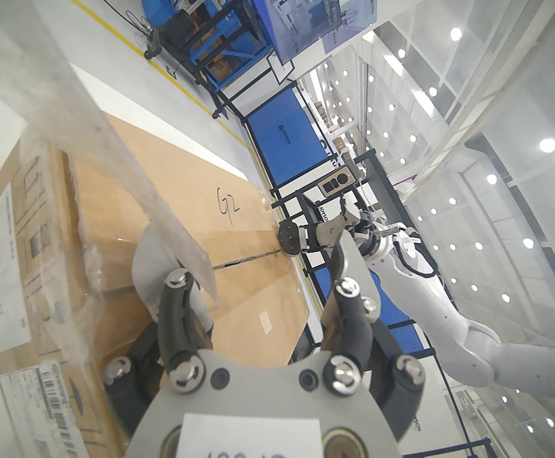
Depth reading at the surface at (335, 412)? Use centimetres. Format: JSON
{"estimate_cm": 5.0}
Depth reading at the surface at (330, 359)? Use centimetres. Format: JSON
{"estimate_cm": 5.9}
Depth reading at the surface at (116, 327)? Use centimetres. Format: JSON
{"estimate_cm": 9.0}
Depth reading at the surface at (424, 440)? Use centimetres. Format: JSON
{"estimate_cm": 222.1}
